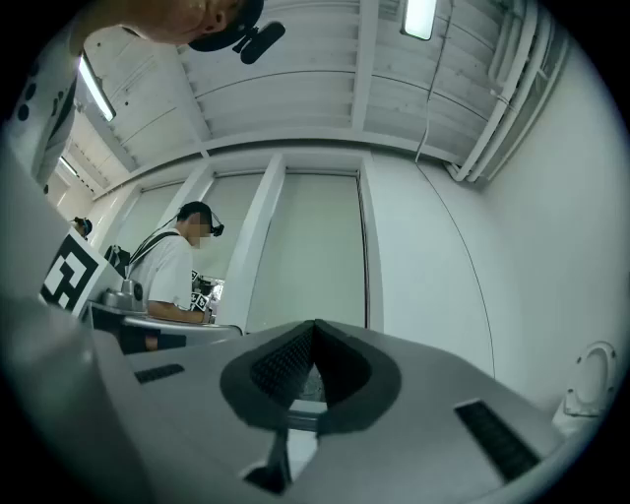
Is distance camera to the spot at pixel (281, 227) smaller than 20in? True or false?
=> False
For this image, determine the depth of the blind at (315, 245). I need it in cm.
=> 101.7cm
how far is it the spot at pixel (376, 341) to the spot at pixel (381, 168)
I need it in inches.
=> 55.9in
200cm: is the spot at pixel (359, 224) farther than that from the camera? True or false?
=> False
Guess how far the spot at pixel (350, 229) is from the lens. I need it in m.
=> 1.074m
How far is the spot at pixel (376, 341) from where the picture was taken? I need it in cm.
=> 7.4cm
